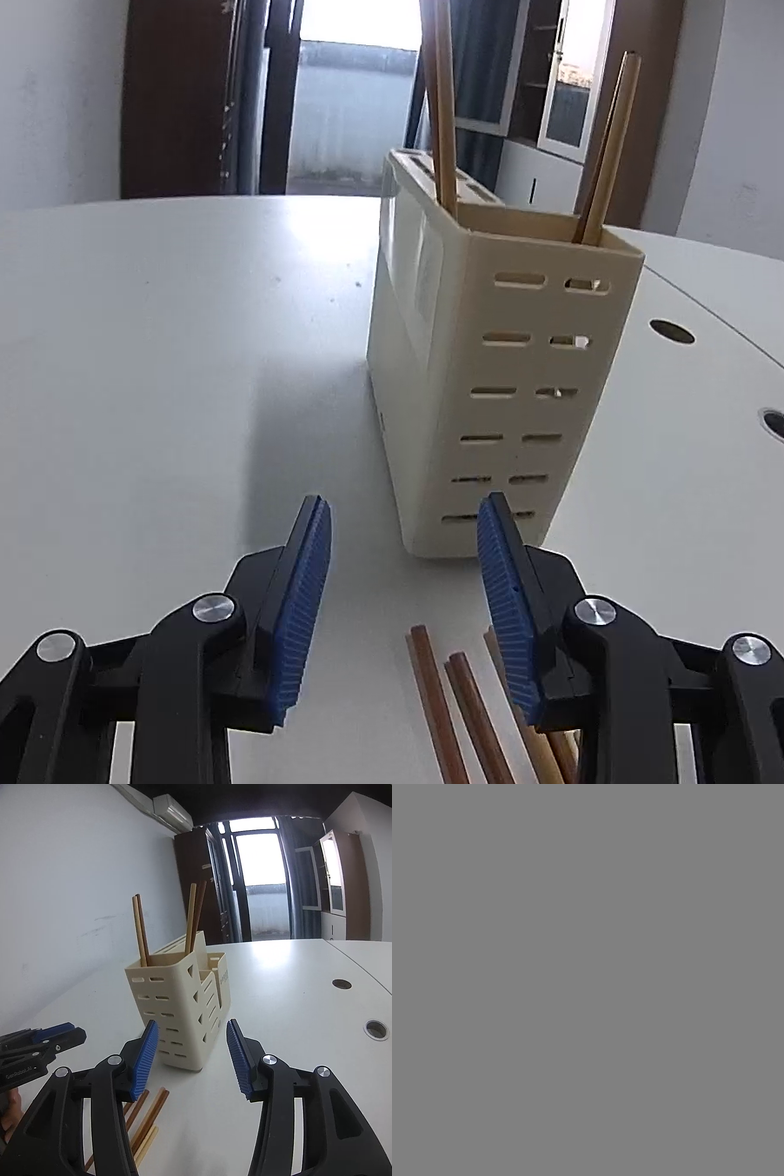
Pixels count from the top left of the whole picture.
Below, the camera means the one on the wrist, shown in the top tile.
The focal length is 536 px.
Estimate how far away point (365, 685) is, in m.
0.20
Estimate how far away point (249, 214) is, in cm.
74.0
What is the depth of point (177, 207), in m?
0.74
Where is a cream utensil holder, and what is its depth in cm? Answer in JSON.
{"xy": [500, 381], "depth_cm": 20.4}
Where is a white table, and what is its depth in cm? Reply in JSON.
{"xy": [65, 364], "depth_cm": 35.6}
